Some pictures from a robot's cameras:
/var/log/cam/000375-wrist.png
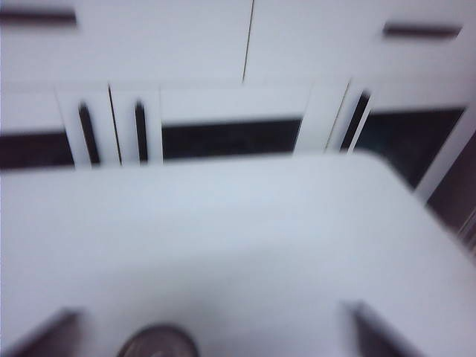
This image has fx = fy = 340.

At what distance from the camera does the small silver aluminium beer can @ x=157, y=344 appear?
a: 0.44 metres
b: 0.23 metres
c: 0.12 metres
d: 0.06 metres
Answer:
b
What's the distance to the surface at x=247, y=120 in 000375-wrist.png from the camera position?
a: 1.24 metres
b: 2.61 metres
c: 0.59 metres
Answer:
c
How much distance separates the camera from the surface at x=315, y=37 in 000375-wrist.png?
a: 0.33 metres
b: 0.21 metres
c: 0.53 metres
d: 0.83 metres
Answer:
c
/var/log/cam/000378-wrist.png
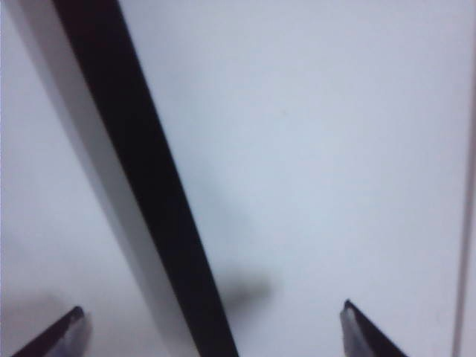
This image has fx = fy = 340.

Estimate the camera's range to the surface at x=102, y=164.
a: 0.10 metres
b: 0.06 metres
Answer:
a
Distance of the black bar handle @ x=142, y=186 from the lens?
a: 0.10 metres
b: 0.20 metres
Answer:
a
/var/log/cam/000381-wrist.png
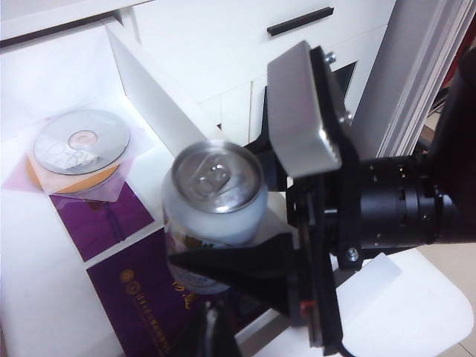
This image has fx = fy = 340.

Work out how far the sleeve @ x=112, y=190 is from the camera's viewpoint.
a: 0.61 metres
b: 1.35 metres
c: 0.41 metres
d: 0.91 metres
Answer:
c
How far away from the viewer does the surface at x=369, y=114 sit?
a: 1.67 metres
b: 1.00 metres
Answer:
b
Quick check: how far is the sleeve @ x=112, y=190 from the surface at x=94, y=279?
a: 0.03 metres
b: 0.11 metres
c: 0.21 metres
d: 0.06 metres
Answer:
b
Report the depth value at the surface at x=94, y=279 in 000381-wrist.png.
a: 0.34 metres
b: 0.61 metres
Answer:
a
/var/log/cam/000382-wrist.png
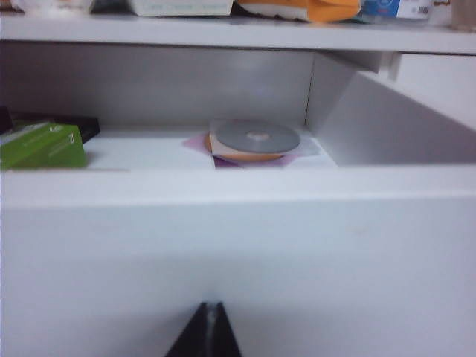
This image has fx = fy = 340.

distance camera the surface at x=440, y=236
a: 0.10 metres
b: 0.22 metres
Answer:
a
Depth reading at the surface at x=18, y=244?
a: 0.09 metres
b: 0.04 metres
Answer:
a
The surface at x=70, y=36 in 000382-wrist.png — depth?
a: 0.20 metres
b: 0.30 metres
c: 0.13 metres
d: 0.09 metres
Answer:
b
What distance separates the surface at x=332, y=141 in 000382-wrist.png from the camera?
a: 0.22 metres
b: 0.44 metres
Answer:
b
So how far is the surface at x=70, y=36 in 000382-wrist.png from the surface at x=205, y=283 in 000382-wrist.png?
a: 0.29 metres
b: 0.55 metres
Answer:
a
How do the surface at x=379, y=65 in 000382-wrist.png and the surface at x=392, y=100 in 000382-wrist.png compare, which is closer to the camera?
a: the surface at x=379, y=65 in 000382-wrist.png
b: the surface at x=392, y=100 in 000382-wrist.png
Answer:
b
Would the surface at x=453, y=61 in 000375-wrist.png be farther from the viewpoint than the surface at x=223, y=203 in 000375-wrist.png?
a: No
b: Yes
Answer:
b
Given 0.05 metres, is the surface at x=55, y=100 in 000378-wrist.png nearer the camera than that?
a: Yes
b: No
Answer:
b
